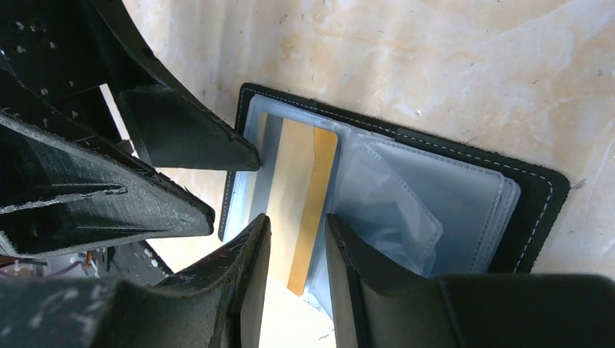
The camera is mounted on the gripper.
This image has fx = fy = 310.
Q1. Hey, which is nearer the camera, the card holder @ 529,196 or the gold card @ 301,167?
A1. The card holder.

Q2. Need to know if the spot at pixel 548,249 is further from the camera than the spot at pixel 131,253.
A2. No.

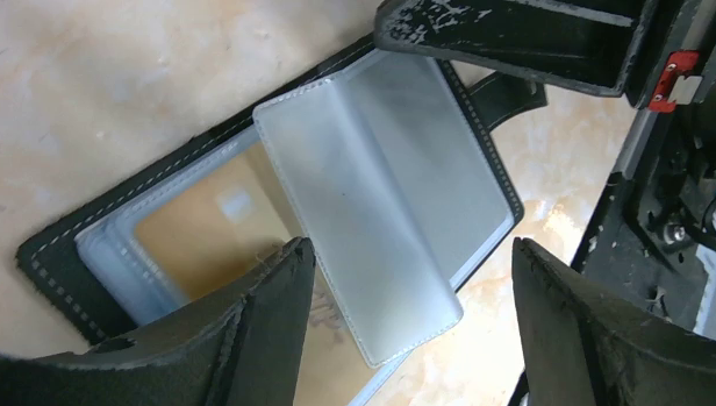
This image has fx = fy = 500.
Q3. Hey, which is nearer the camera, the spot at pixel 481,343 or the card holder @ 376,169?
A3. The card holder @ 376,169.

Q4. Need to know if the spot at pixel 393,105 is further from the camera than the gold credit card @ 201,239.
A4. Yes.

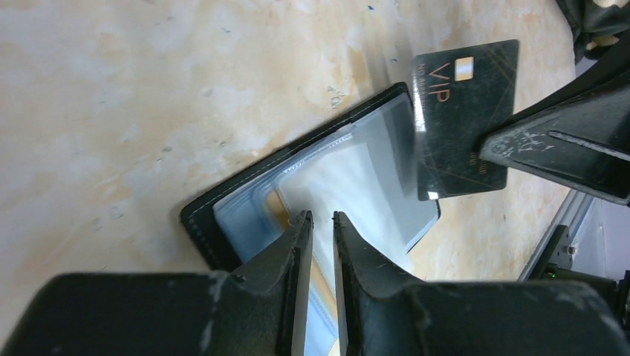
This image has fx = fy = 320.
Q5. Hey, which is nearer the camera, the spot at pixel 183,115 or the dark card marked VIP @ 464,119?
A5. The spot at pixel 183,115.

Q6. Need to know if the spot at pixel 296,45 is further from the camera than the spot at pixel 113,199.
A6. Yes.

